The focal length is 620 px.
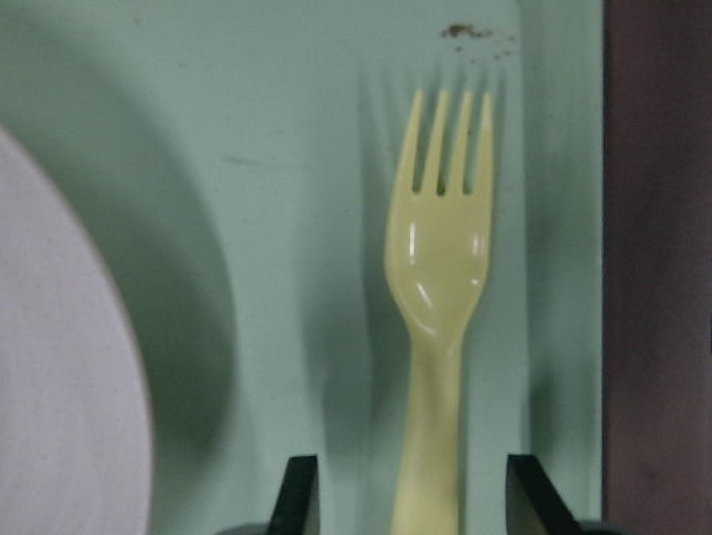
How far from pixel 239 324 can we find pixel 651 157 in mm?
111

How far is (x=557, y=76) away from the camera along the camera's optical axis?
0.147 metres

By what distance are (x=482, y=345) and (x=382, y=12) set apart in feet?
0.280

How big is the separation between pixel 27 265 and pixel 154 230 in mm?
31

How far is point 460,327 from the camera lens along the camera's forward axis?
0.155 metres

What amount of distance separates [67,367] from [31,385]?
1.3cm

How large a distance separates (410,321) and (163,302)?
6.3cm

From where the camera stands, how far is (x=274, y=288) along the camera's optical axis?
15.7 cm

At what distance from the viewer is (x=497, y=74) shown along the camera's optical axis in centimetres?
14.8

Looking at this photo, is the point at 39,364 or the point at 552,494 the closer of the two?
the point at 552,494

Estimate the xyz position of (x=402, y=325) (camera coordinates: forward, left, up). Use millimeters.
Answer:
(160, -12, -15)

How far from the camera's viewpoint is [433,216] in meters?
0.150

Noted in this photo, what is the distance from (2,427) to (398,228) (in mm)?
116

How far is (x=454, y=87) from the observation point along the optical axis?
149 millimetres

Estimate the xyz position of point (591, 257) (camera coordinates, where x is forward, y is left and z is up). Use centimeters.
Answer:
(15.3, -5.8, 0.2)

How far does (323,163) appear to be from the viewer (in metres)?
0.152

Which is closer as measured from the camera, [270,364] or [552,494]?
[552,494]

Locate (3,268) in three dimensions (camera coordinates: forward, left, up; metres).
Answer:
(0.153, 0.087, 0.000)

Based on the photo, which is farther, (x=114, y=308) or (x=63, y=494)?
(x=63, y=494)

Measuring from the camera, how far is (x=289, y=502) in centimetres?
13.2

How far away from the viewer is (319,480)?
6.55 inches
